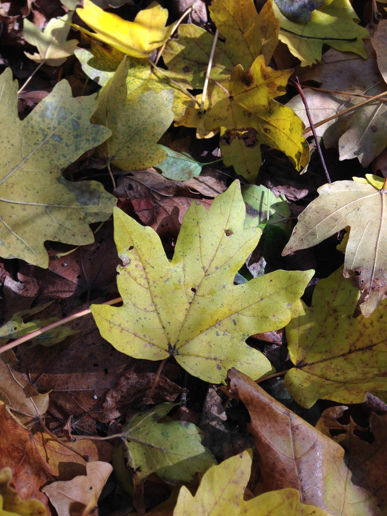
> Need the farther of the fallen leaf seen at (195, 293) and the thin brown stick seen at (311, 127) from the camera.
thin brown stick
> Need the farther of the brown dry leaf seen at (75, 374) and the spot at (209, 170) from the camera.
spot at (209, 170)
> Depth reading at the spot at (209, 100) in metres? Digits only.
0.229
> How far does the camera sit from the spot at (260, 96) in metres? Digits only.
0.208
